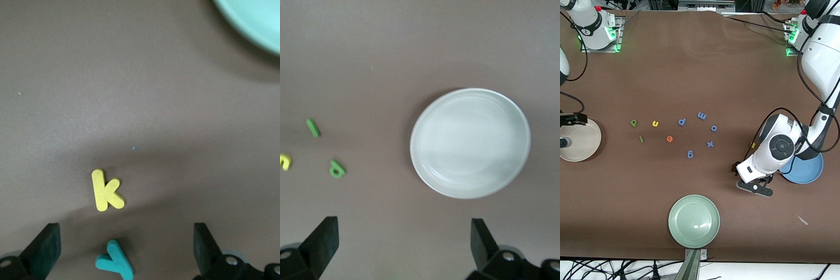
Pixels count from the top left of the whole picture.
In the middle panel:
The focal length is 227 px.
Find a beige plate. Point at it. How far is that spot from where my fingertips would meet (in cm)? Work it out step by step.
Where the fingertips would meet: pixel (406, 223), depth ≈ 16.4 cm
Beige plate: pixel (470, 142), depth ≈ 39.6 cm
Forward = object depth − fingertip depth = 39.6 − 16.4 = 23.2 cm
Right of the fingertips ≈ 9.7 cm
Down from the fingertips ≈ -5.7 cm
Total distance = √(forward² + right² + down²) = √(23.2² + 9.7² + (-5.7)²) = 25.8 cm
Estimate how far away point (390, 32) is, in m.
0.334
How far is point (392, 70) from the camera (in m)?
0.354
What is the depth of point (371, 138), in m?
0.396
